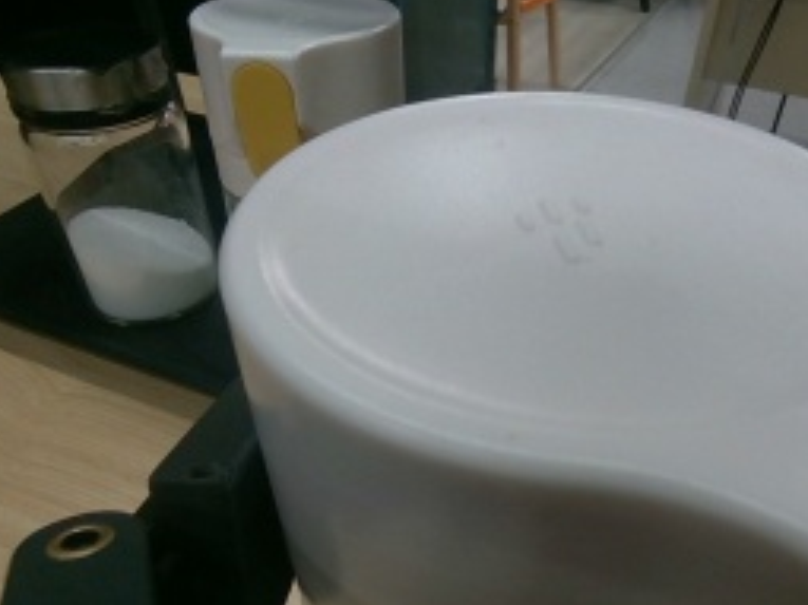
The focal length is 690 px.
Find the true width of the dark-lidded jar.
5.6 cm
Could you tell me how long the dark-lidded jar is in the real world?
11.2 cm
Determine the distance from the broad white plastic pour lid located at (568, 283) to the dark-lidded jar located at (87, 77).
23.7 cm
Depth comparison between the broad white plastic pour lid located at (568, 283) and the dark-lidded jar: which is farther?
the dark-lidded jar
